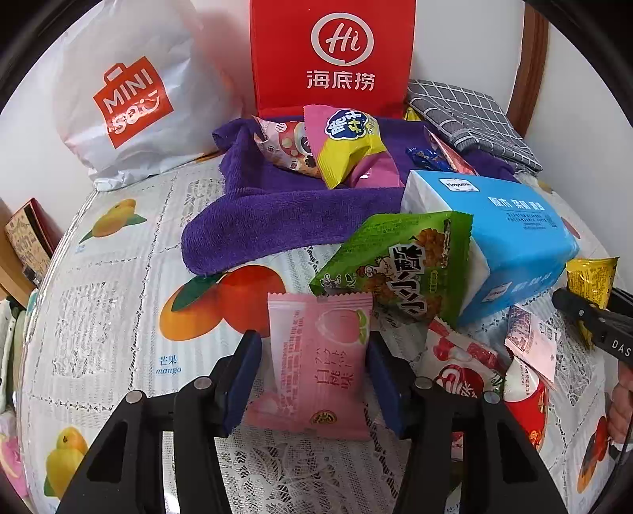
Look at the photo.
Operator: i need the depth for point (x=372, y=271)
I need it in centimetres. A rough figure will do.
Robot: 12 centimetres
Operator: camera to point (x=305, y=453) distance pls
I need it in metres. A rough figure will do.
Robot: 0.09 metres
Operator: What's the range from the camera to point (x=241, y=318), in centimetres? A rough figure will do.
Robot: 13 centimetres
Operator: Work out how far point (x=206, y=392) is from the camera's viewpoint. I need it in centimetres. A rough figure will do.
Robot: 7 centimetres
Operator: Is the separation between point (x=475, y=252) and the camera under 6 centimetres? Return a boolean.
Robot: false
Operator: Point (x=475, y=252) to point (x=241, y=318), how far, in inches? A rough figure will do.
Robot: 5 inches
